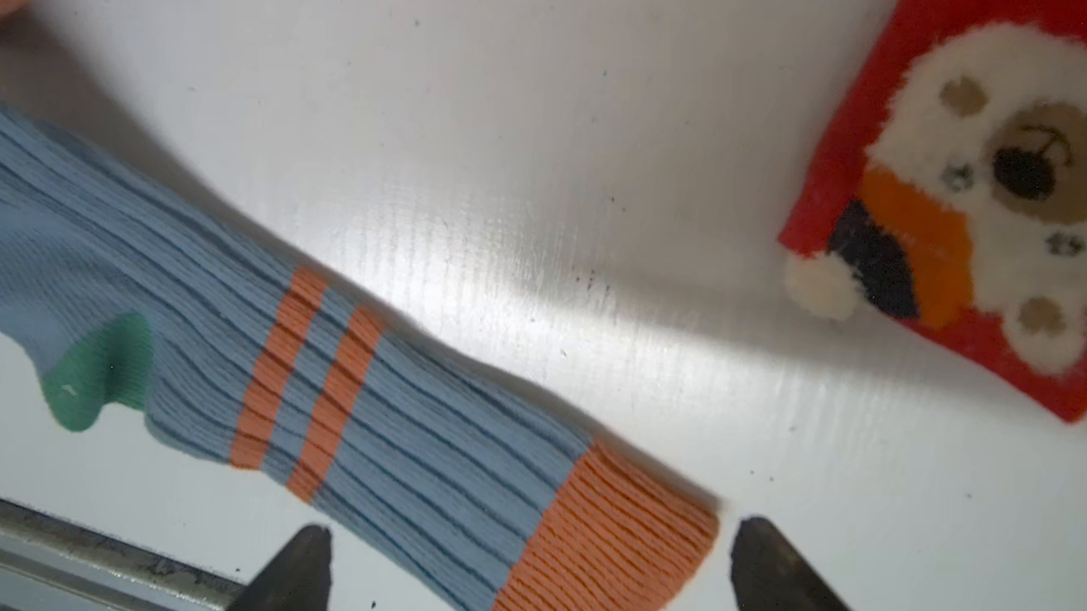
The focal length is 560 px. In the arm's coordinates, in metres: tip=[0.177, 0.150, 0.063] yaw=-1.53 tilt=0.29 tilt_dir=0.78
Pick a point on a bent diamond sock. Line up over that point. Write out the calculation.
Bent diamond sock: at (1060, 163)
Going straight down, the gripper lands at: (558, 391)
Gap right in the picture ≈ 0.096 m
Gap up in the picture ≈ 0.061 m
Picture right, in the arm's axes = (cos(yaw), sin(yaw)) = (cos(-1.53), sin(-1.53)) = (0.041, -0.999)
Picture up, in the arm's axes = (-sin(yaw), cos(yaw)) = (0.999, 0.041)
Move = gap right × picture right + gap up × picture up = 0.096 × (0.041, -0.999) + 0.061 × (0.999, 0.041) = (0.065, -0.093) m
Target = tip + move = (0.177, 0.150) + (0.065, -0.093) = (0.242, 0.057) m
Distance to move = √(0.065² + (-0.093)²) = 0.113 m
Lined up before moving (within 0.02 m)? 0.113 ≥ 0.02, so no
